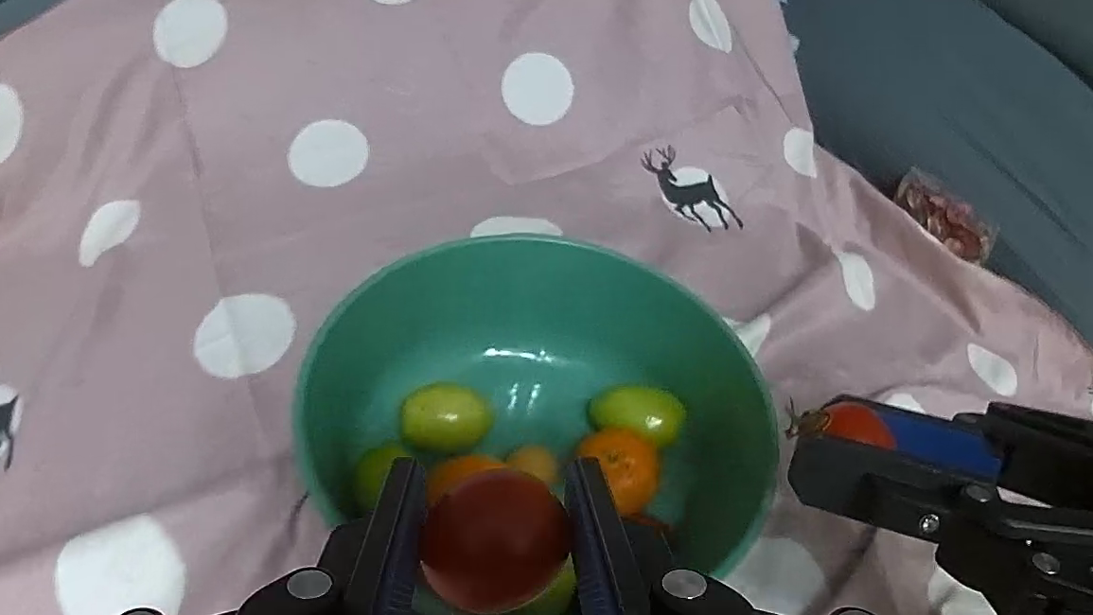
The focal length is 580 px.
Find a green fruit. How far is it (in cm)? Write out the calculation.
Pixel: (447, 417)
Opposite edges: (400, 418), (492, 418)
Size in the image = 492 − 400 = 92 px
Physical size ≈ 4.6 cm
Distance = focal length × physical size ÷ size in the image = 580 × 4.6 ÷ 92 = 29.0 cm
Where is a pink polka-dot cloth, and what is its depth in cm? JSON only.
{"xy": [42, 272], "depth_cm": 36.6}
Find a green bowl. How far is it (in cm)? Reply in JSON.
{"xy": [537, 323], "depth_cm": 33.1}
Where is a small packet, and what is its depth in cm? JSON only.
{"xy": [952, 220], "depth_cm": 45.4}
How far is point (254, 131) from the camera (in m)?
0.455
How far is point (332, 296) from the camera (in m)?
0.374
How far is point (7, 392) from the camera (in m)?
0.285
